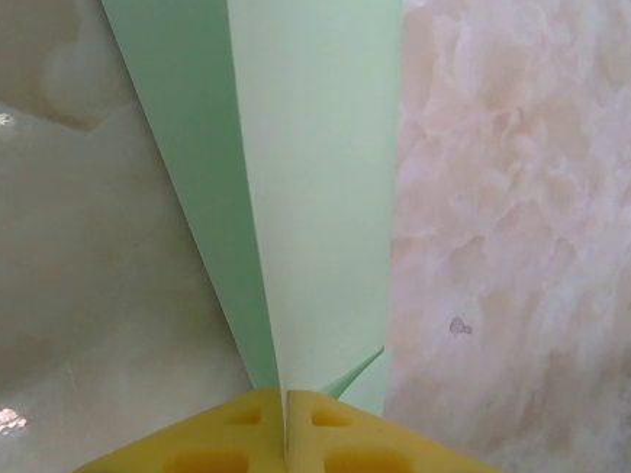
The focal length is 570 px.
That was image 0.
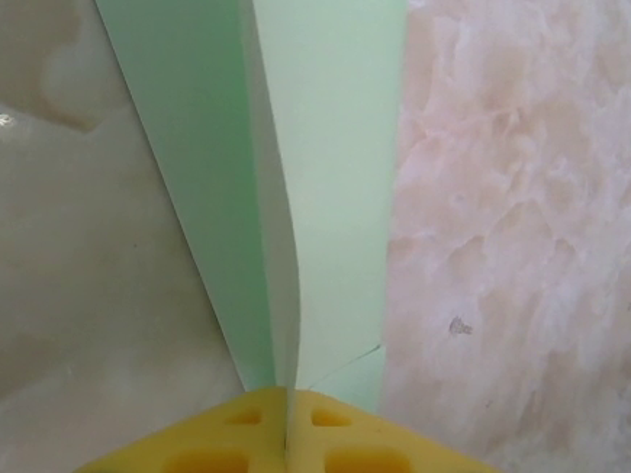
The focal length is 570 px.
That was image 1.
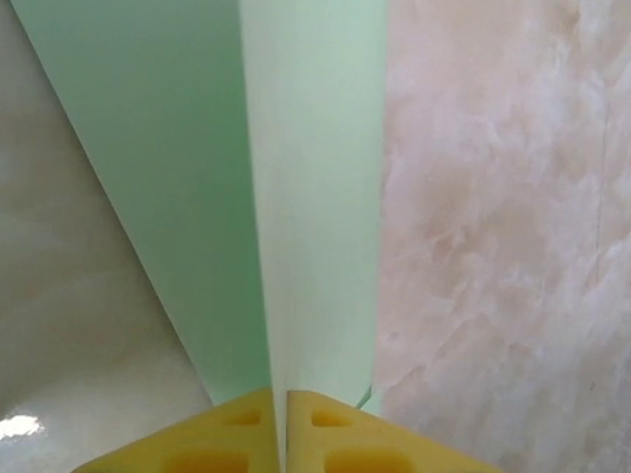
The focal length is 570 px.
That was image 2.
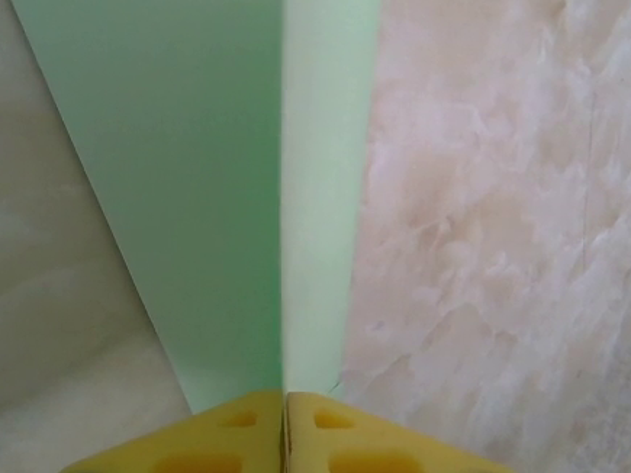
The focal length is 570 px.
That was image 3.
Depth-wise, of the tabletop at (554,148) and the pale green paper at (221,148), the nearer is the pale green paper.
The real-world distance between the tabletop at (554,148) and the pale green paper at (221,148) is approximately 0.147 metres.
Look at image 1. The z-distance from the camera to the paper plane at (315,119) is 0.132 metres.
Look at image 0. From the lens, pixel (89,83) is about 0.097 metres away.
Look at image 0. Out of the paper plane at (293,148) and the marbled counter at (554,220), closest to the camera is the paper plane.
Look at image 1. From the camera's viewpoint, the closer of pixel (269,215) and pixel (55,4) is pixel (55,4).
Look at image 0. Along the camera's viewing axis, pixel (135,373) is 0.116 metres out.
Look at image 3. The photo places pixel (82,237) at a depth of 0.097 metres.
